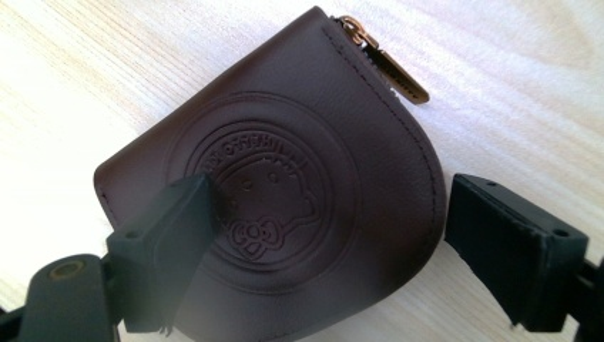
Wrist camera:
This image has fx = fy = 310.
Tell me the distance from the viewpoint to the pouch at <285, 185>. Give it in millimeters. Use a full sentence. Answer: The pouch at <285, 185> is at a depth of 94 millimeters.
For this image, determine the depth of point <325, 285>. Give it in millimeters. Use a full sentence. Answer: Point <325, 285> appears at a camera distance of 98 millimeters.
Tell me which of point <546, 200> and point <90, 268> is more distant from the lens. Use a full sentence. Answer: Seen from the camera, of point <546, 200> and point <90, 268> the further one is point <546, 200>.
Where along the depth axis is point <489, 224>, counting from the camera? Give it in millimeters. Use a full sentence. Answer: The camera depth at point <489, 224> is 75 millimeters.
